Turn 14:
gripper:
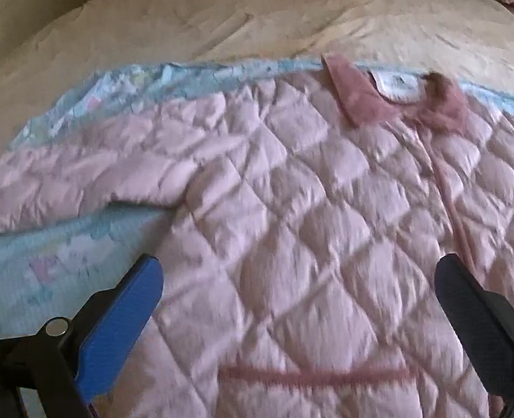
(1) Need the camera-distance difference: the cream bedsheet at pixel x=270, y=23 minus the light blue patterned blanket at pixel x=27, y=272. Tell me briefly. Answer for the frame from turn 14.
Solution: The cream bedsheet at pixel x=270, y=23 sits 42.7 cm further back.
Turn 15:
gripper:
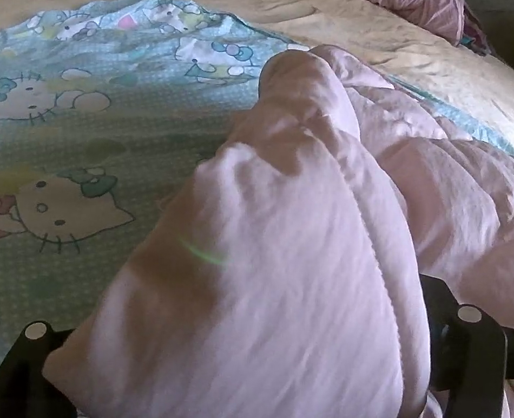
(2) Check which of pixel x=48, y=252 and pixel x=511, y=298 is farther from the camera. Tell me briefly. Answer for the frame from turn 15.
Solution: Pixel x=48, y=252.
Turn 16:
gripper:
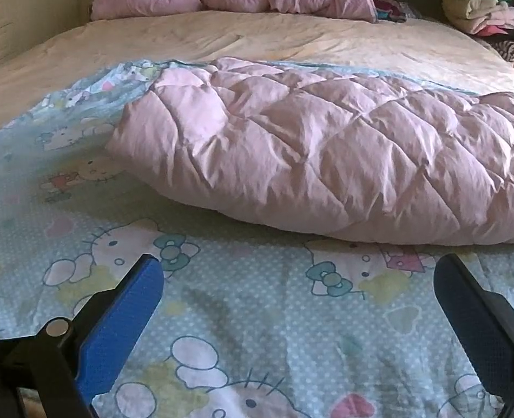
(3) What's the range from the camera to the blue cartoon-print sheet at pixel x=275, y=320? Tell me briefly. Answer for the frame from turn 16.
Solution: I'd say 24.6 cm.
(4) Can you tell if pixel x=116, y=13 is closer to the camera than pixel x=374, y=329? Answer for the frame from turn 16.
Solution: No
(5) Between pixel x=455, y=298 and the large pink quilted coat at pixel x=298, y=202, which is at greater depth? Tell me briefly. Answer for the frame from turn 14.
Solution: The large pink quilted coat at pixel x=298, y=202 sits farther back.
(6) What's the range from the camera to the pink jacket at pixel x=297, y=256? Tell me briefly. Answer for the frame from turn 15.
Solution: Roughly 6.9 cm from the viewpoint.
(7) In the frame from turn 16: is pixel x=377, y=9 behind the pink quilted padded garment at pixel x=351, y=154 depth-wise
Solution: Yes
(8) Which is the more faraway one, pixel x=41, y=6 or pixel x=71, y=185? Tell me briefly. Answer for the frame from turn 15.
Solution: My answer is pixel x=41, y=6.
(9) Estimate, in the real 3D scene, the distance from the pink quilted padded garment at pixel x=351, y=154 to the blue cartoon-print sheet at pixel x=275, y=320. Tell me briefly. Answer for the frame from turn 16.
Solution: About 14.3 cm, straight-line.
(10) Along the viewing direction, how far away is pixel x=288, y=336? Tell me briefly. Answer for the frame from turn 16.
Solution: Pixel x=288, y=336 sits about 23.7 cm away.
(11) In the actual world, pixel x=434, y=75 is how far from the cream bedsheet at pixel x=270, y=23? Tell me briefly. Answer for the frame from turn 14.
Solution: About 45.0 cm apart.
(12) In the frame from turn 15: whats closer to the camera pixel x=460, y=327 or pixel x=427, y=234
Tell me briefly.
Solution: That's pixel x=460, y=327.
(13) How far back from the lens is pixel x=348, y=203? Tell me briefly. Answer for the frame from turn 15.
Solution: Pixel x=348, y=203 sits about 7.9 cm away.
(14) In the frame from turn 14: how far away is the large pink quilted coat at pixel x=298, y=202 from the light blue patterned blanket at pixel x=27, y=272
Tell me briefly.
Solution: ~31.9 cm
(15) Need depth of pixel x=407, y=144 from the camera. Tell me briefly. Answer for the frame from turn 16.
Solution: Maybe 25.9 cm.
